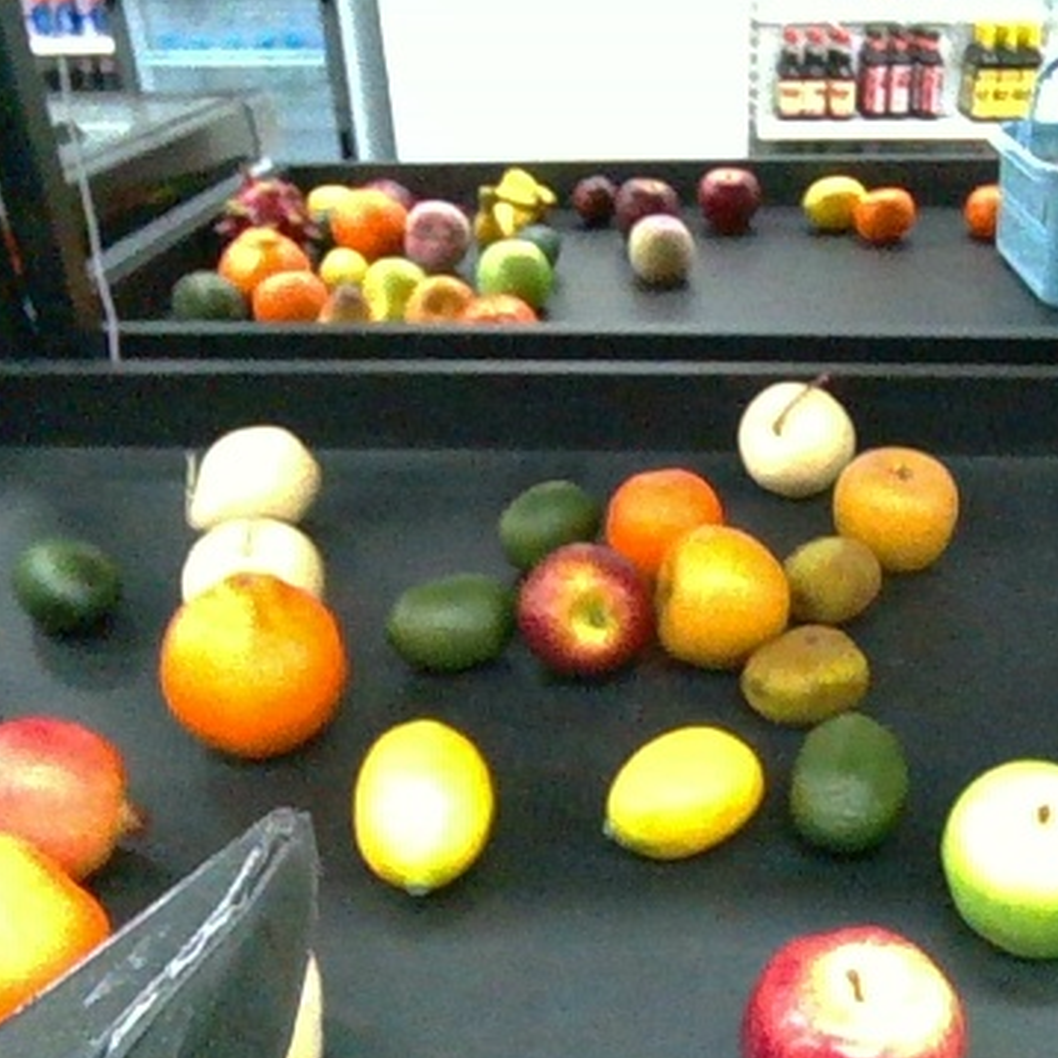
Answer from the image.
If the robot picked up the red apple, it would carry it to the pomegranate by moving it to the left in the frame.
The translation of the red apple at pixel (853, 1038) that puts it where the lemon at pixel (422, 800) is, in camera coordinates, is 193 millimetres to the left, 70 millimetres up and 126 millimetres forward.
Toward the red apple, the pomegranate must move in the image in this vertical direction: down.
